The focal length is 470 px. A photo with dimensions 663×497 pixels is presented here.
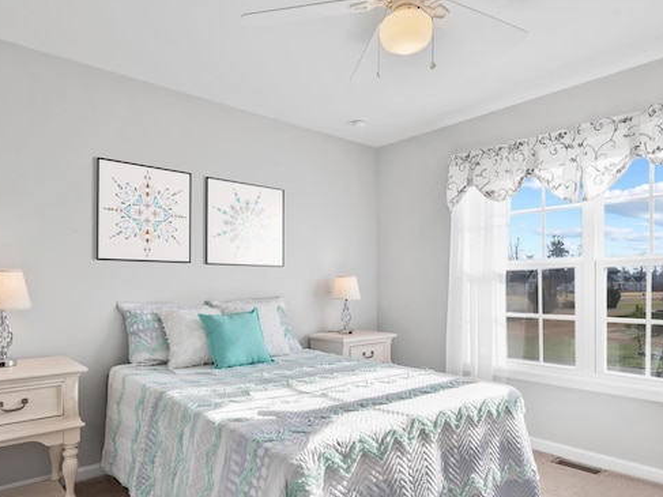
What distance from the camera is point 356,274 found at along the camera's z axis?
454 centimetres

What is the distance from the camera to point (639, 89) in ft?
9.97

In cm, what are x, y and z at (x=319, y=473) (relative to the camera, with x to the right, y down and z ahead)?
(-4, 73, 147)

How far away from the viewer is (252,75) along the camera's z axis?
3191 millimetres

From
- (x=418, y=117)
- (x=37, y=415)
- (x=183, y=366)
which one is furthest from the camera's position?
(x=418, y=117)

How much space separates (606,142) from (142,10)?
285cm

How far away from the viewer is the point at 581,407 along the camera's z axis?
10.6 feet

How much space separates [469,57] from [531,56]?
0.39 m

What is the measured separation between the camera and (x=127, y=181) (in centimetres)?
314

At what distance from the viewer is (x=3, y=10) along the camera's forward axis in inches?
97.0

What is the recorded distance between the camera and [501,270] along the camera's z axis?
144 inches

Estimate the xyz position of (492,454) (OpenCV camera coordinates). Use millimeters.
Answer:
(728, 934, 2070)

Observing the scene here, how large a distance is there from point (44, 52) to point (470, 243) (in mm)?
3225

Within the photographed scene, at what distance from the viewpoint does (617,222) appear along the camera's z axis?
321cm

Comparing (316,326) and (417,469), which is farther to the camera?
(316,326)

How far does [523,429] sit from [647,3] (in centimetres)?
219

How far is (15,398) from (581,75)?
385 centimetres

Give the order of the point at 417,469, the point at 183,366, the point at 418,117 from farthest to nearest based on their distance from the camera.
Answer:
1. the point at 418,117
2. the point at 183,366
3. the point at 417,469

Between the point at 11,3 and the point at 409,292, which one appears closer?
the point at 11,3

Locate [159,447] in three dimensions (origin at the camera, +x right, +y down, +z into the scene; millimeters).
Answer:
(-809, 939, 2145)

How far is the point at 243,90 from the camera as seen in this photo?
3430mm

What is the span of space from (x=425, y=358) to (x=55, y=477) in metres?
2.95

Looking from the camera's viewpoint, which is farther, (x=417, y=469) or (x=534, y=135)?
(x=534, y=135)
